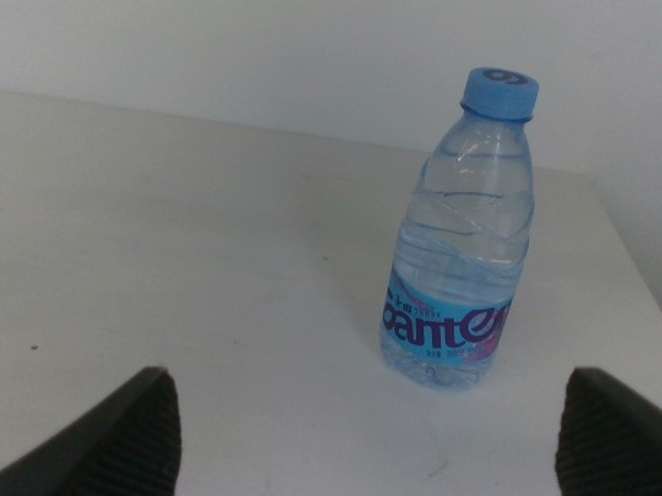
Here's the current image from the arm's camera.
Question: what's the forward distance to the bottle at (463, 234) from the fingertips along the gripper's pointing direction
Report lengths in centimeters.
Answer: 18.3 cm ahead.

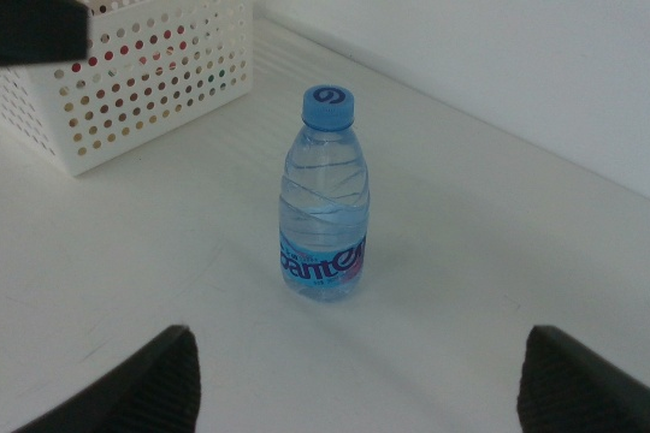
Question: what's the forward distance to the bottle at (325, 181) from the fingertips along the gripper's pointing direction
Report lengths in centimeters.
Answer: 22.5 cm ahead.

